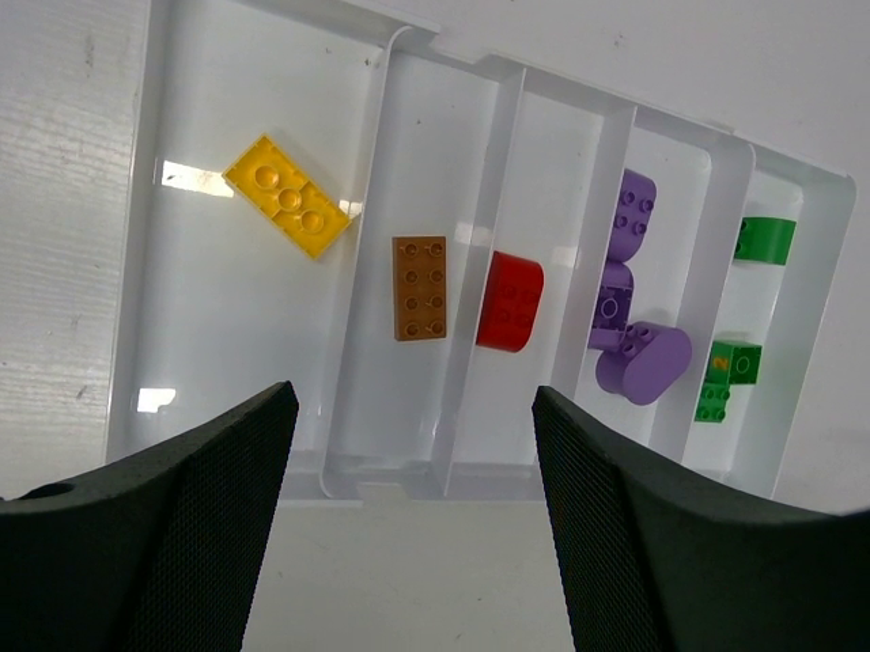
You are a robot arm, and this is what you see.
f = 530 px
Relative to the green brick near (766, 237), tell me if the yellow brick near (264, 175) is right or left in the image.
left
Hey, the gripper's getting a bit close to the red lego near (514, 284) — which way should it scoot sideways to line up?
right
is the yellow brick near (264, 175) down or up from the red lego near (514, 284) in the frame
up
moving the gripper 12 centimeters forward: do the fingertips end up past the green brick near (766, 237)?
nope
